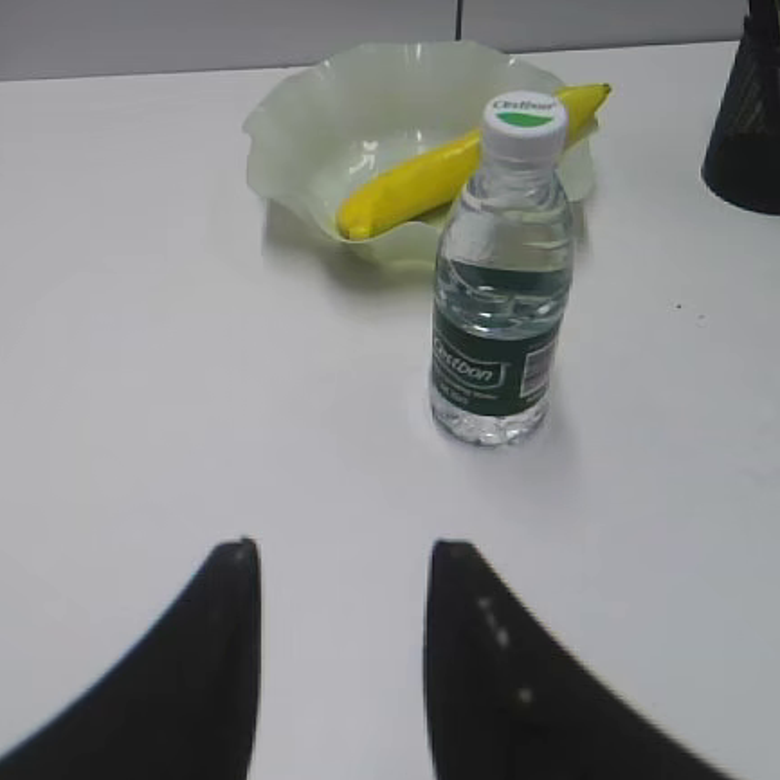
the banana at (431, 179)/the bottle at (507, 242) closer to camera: bottle
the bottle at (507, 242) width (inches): 2
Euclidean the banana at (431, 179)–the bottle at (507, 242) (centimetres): 20
